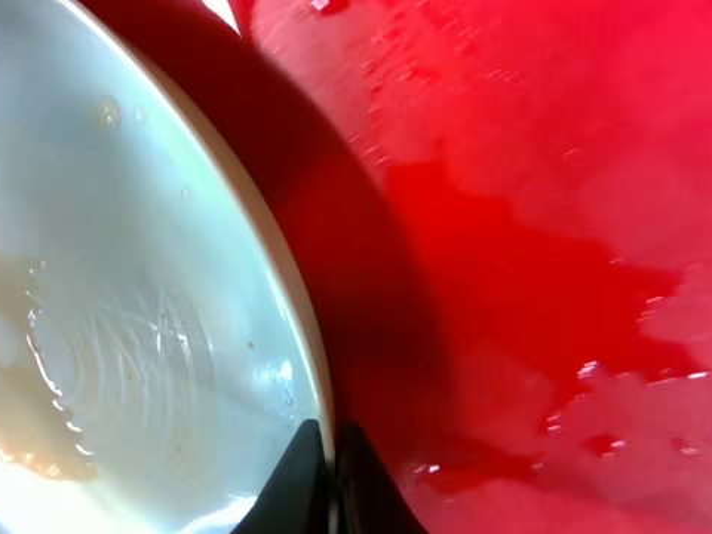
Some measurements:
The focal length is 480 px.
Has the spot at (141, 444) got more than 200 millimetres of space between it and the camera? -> no
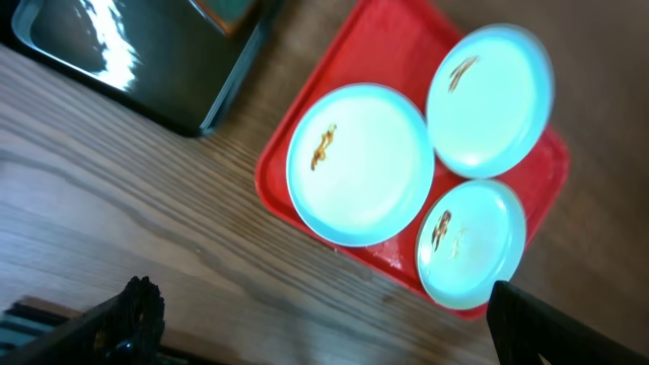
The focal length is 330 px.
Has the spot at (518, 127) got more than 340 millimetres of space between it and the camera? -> yes
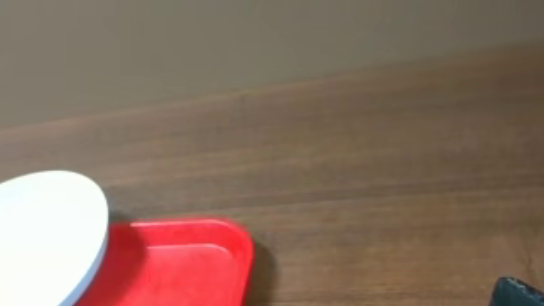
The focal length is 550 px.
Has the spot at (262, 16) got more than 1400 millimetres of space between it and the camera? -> no
